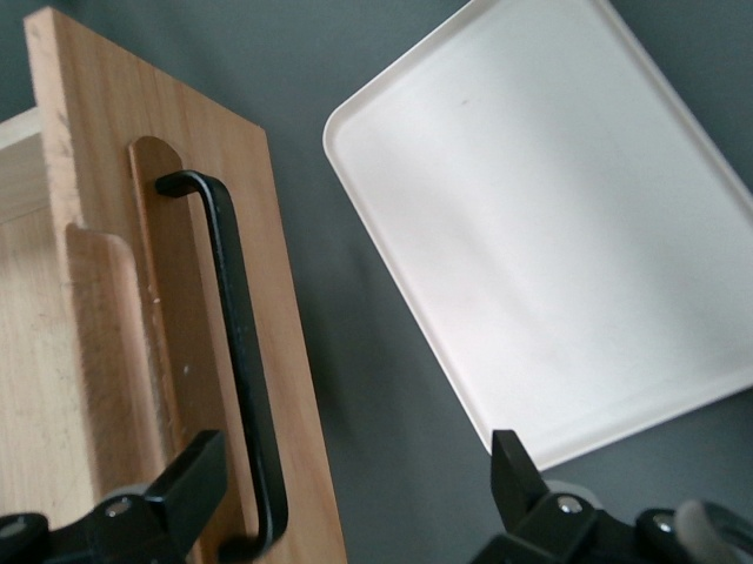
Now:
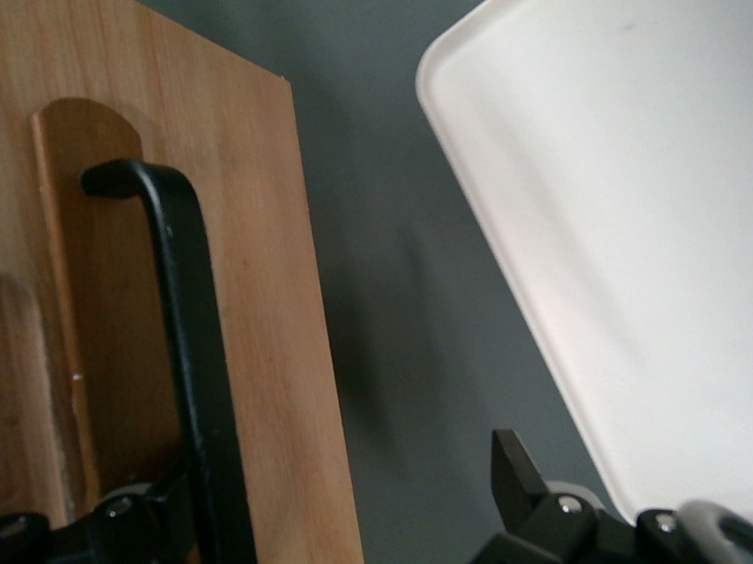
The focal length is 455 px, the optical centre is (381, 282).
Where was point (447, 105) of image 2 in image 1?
[346, 158]
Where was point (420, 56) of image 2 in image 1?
[325, 122]
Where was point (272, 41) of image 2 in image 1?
hidden
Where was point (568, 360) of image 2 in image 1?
[447, 344]
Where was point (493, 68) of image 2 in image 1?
[377, 131]
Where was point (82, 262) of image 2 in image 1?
moved
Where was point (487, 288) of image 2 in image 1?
[385, 295]
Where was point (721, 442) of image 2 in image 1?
[555, 392]
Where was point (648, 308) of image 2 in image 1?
[497, 299]
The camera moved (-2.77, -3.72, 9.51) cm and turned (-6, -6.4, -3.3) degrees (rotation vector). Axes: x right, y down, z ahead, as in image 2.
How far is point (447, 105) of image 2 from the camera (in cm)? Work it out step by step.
Match in image 1: (346, 158)
Lens distortion: small
Without the rotation = (346, 158) rotated by (6, 6.4, 3.3) degrees = (405, 105)
Shift in x = 405 - 447 = -42 px
Pixels from centre = 405 - 381 = 24 px
Depth = (focal length × move right - pixels from centre × move ahead) / shift = (455 × (-2.77) - 24 × 9.51) / (-42) = (-1260.35 - 228.24) / (-42) = -1488.59 / (-42) = 35.4 cm
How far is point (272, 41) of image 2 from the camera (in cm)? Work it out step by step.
Match in image 1: hidden, so can't triangulate
Estimated depth ≈ 42.3 cm
